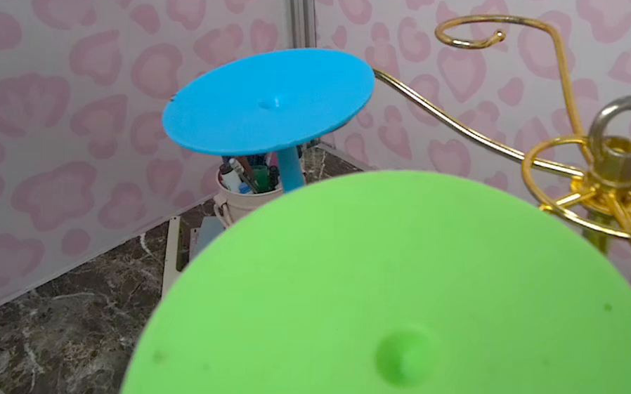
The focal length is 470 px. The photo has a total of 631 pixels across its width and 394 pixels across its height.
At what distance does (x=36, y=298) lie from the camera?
1.951 feet

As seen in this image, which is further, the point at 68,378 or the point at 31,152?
the point at 31,152

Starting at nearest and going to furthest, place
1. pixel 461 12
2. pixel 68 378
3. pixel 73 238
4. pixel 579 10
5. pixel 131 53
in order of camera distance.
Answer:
pixel 579 10 → pixel 68 378 → pixel 461 12 → pixel 131 53 → pixel 73 238

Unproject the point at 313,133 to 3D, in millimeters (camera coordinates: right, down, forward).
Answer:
(0, -19, 148)

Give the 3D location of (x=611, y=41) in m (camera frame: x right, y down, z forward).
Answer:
(0.306, -0.149, 0.429)

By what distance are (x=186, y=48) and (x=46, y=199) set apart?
0.802 ft

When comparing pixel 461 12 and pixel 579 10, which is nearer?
pixel 579 10

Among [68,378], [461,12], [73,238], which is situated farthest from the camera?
[73,238]

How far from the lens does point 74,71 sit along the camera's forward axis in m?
0.604

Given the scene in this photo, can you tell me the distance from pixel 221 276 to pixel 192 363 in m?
0.013

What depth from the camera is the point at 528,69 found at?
0.510m

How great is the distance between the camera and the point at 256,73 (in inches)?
7.71

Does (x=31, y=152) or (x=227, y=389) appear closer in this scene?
(x=227, y=389)

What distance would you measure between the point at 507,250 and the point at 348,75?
11.6 cm

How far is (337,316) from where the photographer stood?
0.234 feet

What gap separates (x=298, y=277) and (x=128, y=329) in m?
0.516

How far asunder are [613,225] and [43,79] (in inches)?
24.24

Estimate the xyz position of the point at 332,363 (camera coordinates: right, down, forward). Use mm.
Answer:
(3, 21, 67)

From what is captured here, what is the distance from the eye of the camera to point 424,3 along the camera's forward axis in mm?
583

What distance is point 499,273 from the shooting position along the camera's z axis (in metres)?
0.070

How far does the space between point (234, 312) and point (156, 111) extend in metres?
0.660

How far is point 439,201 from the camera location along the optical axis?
8.3 centimetres

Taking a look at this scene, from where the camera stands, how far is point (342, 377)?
0.215 ft
